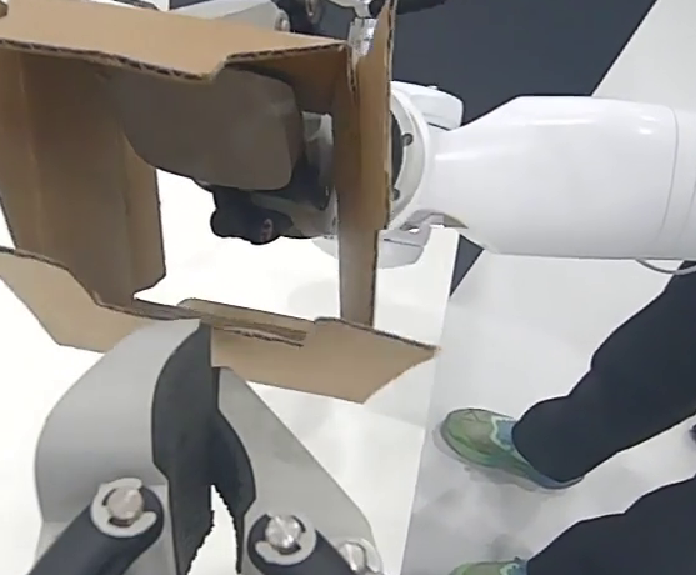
Is the point at (199, 403) or the point at (422, 270) the nearer one? Reply in plain English.
the point at (199, 403)
What is the depth value of the point at (676, 359) (mm)? Reply in plain English.
836 millimeters or so.
From this vantage point, how far off is the point at (331, 306) (mm)? Reply in plain English.
Roughly 546 millimeters.
What's the depth to the point at (525, 328) (mm)? Reply in plain English.
Around 1545 millimeters.
Can you tell how far the point at (599, 133) is from the camera (mm)? Reply in plain English.
Roughly 332 millimeters.
please estimate depth for the point at (435, 449)
In mm, please. Reply in plain English.
Roughly 1267 millimeters.
Straight-line distance, the point at (435, 449) to the point at (676, 359) (mm)? Reply in plain English.
Best guess: 543 millimeters.
